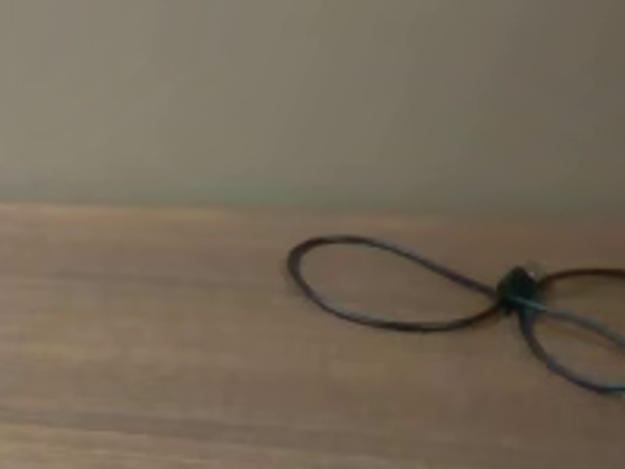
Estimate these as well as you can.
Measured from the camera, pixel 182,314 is 51.5 centimetres away.
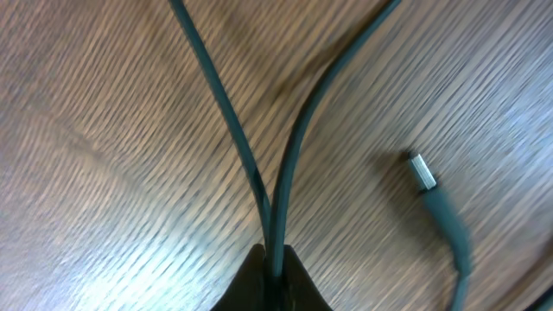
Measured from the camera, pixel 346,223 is 11.2 centimetres away.
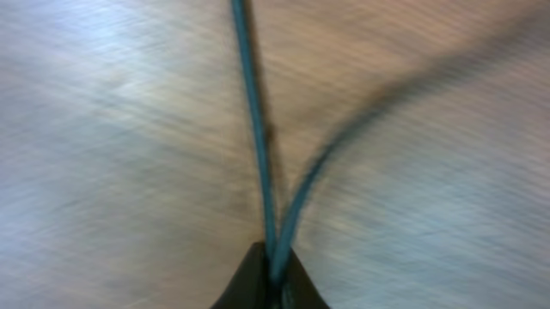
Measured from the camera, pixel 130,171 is 9.4 centimetres away.
